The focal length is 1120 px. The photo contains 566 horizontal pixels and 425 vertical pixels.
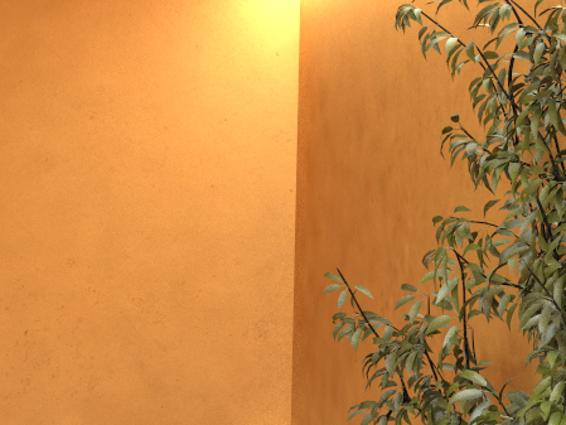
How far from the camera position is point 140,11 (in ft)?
19.2

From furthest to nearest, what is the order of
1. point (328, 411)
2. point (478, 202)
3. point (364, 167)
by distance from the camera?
point (328, 411), point (364, 167), point (478, 202)

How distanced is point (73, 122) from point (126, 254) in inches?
28.2

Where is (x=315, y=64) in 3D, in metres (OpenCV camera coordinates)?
(0.17, -0.75, 5.73)

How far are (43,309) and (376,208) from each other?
78.5 inches

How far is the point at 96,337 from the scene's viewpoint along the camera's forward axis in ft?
19.3

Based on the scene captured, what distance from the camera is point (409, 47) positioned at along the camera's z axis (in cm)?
438

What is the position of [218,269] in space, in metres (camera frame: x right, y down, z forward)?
(-0.34, 0.30, 6.01)

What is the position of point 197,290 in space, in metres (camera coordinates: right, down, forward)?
(-0.45, 0.42, 5.98)

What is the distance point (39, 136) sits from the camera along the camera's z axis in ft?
18.9

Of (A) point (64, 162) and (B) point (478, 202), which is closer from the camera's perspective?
(B) point (478, 202)

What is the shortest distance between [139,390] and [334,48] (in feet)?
6.76

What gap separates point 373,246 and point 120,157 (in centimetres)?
170

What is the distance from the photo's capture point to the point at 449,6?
13.0 feet

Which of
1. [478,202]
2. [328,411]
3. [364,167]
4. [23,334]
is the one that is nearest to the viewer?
[478,202]

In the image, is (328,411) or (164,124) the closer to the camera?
(328,411)

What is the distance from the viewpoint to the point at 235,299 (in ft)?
19.8

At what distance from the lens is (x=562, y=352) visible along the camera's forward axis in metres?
2.27

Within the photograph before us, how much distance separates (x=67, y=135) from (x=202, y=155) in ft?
2.26

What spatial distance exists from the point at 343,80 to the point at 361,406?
2.25 metres

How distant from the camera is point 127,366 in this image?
591cm

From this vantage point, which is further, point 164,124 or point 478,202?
point 164,124

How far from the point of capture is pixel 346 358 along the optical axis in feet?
16.9
